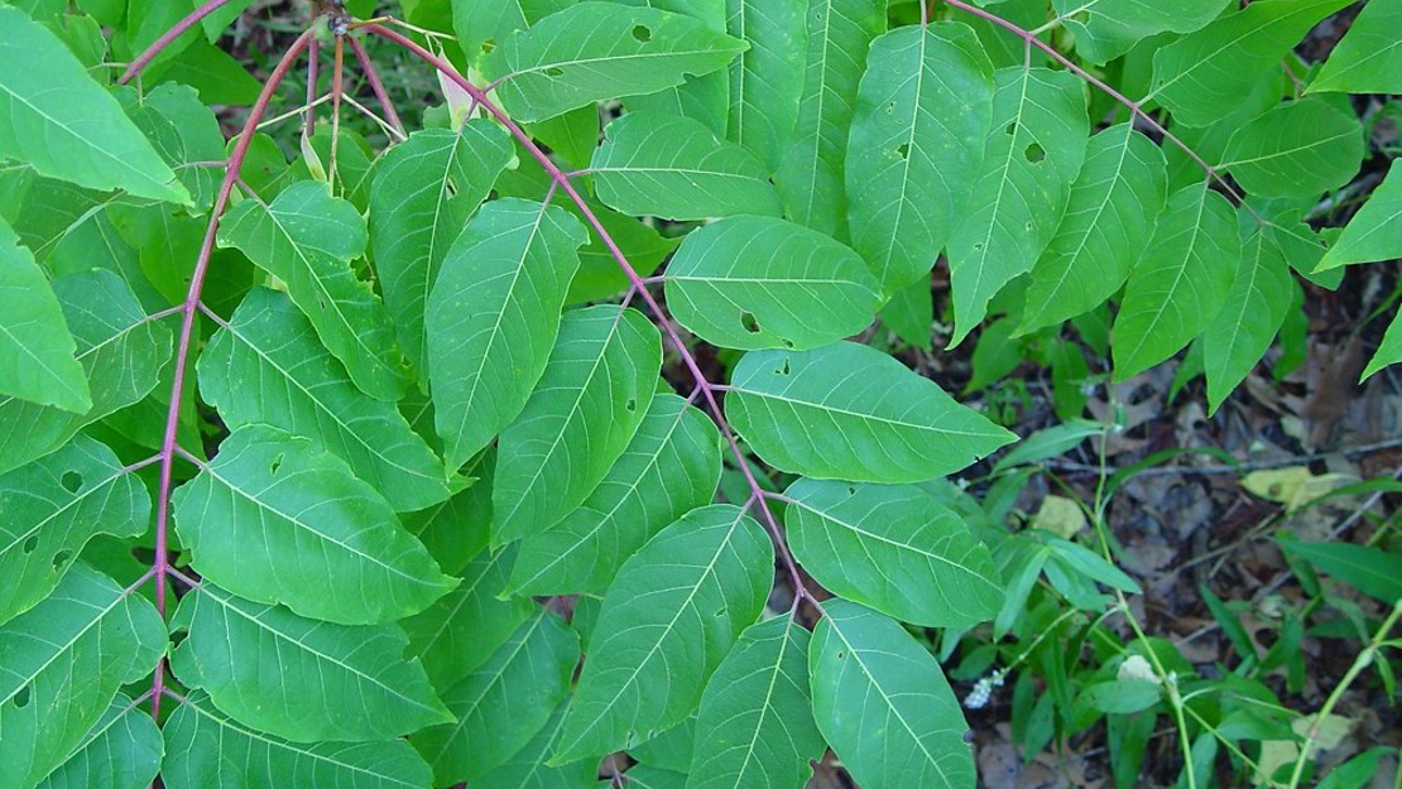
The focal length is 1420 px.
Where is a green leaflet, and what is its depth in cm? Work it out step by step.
Position in the image: (303, 673)
Opposite edges: (171, 631), (449, 717)
Size in the image = sqrt((449 - 171)^2 + (717 - 631)^2) = 291 px
True size ≈ 9.5 cm
Distance from the camera = focal length * true size / size in the image = 1420 * 9.5 / 291 = 46.4 cm
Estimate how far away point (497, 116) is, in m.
0.484
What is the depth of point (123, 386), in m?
0.465
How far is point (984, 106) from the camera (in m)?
0.486
